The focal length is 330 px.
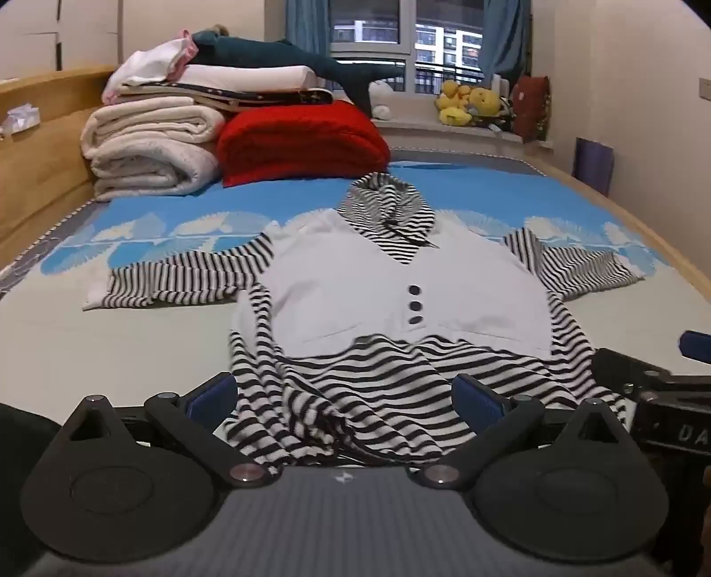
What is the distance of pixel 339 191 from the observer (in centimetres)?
94.1

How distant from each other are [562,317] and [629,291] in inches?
11.44

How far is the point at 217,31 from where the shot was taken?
976mm

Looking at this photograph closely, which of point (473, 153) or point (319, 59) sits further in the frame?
point (473, 153)

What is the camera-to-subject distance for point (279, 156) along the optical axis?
3.256 ft

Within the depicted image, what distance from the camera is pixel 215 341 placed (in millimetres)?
423

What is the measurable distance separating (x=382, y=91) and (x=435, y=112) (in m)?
0.398

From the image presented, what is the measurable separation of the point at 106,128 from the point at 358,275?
1.159 metres

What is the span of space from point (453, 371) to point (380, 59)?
2306mm

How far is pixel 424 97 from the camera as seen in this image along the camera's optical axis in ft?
6.180

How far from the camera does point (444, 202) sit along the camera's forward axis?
879 millimetres

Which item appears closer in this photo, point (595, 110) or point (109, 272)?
point (109, 272)

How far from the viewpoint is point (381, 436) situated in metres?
0.298

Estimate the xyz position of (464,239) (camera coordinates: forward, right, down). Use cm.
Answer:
(66.8, 25.0, -12.0)

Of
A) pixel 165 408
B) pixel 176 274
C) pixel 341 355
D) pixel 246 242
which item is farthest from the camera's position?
pixel 246 242

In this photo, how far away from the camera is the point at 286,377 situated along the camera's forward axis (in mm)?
318

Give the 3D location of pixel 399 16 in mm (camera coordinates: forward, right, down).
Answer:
(1674, 366, -1959)

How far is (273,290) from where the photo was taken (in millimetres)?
494

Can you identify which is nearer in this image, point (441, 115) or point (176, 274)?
point (176, 274)

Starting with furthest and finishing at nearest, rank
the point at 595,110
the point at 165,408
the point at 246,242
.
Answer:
1. the point at 595,110
2. the point at 246,242
3. the point at 165,408

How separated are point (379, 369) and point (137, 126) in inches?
46.39

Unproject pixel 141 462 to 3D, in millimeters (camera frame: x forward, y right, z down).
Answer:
(54, -44, 36)

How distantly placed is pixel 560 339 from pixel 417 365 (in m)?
0.229
